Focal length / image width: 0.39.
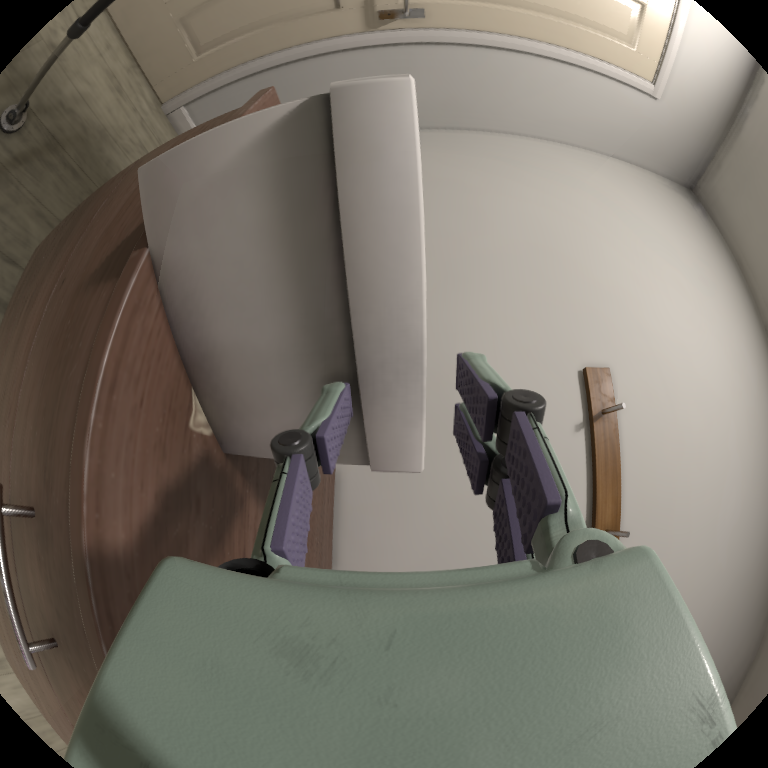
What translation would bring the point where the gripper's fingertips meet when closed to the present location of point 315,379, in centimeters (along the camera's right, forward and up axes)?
(-4.8, 3.7, 1.6)

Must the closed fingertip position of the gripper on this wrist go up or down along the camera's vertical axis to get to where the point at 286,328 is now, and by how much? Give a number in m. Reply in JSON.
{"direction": "up", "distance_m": 0.043}

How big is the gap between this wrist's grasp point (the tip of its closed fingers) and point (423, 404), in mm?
36

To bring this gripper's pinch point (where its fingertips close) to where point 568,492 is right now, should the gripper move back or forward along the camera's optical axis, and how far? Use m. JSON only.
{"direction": "back", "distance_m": 0.076}

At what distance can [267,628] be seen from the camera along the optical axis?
1.02 inches

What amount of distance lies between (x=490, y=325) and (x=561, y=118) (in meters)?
1.071

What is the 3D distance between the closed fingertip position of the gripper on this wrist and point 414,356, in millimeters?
33

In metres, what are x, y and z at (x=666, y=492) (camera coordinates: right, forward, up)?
(0.656, 0.434, -0.252)

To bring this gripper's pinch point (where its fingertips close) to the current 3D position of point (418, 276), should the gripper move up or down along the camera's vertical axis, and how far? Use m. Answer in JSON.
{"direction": "up", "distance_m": 0.061}

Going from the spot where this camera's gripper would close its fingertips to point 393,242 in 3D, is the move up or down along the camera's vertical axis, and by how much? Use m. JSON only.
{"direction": "up", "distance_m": 0.074}

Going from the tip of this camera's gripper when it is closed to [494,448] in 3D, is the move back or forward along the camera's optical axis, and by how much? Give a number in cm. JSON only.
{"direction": "back", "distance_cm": 2.2}

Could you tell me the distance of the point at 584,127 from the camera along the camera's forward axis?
2.298 ft

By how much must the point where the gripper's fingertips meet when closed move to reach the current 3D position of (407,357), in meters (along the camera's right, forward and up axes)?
(0.003, 0.019, 0.027)

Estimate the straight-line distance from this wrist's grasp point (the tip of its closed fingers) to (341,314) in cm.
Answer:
5.8

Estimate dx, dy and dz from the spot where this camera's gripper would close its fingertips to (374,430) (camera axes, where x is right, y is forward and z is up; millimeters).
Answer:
(-14, 47, -14)

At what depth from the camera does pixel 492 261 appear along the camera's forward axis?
651 mm

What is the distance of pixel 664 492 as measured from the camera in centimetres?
43.6

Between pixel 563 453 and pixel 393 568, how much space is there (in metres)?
0.397

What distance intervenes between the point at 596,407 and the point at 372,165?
61.8cm

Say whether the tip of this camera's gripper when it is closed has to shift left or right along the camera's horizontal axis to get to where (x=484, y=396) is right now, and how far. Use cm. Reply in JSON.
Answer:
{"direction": "right", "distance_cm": 2.5}
